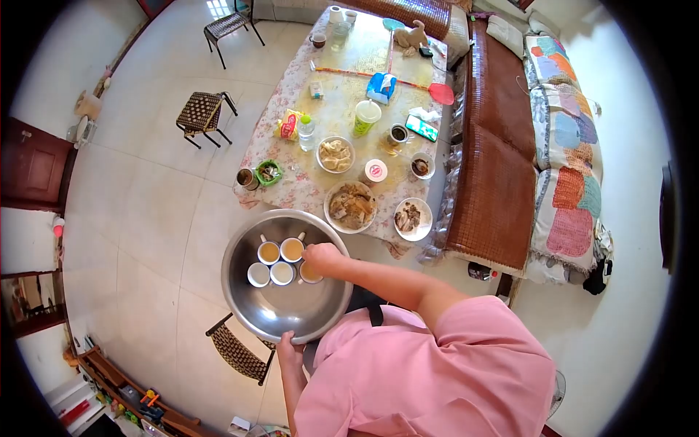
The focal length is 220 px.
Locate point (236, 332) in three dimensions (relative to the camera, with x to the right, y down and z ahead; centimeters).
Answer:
(-117.0, 136.5, 222.6)

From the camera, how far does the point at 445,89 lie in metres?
0.96

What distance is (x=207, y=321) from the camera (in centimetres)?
121.2

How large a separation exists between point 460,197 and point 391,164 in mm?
498

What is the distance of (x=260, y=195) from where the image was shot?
87.3 cm

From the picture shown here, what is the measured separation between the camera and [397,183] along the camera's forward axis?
91.9cm

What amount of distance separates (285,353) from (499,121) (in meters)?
1.70

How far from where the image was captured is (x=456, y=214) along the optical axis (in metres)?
1.10

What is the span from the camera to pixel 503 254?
1036 mm

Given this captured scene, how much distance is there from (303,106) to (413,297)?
2.872ft

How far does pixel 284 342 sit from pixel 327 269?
226mm

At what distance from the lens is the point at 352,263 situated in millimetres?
466

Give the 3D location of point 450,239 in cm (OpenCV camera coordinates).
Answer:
(61.9, 11.9, 108.2)

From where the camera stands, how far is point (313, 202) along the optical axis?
2.895 ft

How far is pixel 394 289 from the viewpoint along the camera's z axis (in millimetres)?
399

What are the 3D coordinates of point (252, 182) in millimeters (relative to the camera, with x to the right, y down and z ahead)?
(-312, -130, 799)

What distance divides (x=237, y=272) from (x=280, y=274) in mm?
133

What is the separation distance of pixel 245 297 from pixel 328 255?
30.0 cm
